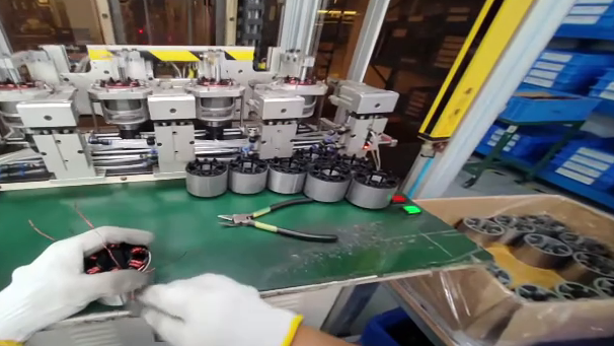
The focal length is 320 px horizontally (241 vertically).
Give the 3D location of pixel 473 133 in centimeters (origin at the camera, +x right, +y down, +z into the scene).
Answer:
(24.7, -7.9, 58.2)

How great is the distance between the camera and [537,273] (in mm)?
660

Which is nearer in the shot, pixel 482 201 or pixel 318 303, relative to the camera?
pixel 482 201

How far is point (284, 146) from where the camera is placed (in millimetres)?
512

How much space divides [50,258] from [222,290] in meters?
0.153

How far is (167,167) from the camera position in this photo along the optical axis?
1.516 ft

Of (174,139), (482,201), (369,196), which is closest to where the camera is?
(174,139)

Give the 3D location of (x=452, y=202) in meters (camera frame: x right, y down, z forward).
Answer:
(0.266, 0.078, 0.697)

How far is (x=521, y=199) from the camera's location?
0.736 m

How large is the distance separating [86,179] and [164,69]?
37.5 centimetres

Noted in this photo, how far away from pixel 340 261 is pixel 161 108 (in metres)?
0.339

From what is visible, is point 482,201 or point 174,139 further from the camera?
point 482,201

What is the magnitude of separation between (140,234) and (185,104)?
237 mm

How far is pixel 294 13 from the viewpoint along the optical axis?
1039 millimetres

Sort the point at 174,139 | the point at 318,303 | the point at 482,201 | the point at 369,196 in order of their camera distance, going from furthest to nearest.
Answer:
the point at 318,303 > the point at 482,201 > the point at 369,196 > the point at 174,139

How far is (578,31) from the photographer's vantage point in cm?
247.6

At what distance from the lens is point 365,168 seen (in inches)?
21.09

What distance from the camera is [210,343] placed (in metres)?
0.207

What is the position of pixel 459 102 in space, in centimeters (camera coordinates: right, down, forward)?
(20.6, -13.1, 52.8)

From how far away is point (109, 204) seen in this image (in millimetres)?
465

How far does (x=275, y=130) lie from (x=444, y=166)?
306 millimetres

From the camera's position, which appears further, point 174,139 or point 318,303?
point 318,303

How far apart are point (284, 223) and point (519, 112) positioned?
221.5 cm
